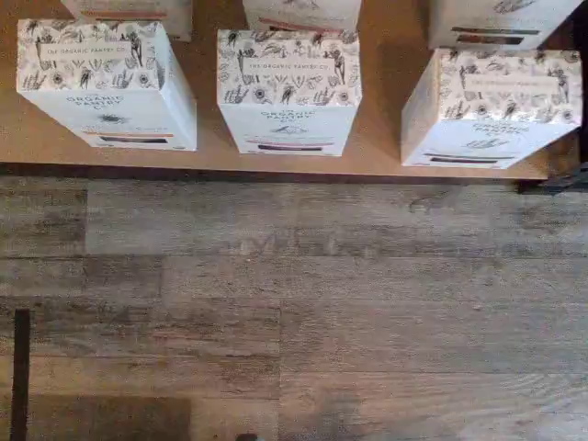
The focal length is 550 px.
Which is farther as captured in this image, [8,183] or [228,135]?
[8,183]

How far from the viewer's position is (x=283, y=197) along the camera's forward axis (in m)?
0.71

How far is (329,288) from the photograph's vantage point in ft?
2.29

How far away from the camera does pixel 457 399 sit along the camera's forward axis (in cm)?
68.4

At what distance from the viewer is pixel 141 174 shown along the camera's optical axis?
0.71 meters

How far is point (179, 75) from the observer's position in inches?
20.97

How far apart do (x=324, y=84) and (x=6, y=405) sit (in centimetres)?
54.9

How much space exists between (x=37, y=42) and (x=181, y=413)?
442mm

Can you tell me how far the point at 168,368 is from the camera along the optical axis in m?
0.68

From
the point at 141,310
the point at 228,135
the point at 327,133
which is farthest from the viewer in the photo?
the point at 141,310

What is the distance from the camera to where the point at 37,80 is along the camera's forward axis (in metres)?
0.47

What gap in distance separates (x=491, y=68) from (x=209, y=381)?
47.4 centimetres

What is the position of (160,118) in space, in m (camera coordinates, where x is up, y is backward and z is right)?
(0.107, -0.533, -0.136)

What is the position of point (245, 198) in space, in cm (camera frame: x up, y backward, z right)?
(4.1, -71.1, -7.2)

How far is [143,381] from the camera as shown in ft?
2.24

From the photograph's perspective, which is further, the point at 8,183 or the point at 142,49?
the point at 8,183

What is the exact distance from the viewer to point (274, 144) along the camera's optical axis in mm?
591

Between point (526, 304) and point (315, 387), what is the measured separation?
0.933ft

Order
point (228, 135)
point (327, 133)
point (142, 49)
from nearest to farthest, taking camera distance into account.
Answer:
point (142, 49)
point (327, 133)
point (228, 135)

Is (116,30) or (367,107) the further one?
(367,107)

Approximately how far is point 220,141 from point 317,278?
0.21 metres

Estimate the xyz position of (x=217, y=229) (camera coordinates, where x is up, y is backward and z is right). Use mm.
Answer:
(2, -706, -108)

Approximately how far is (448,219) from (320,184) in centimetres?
17.1
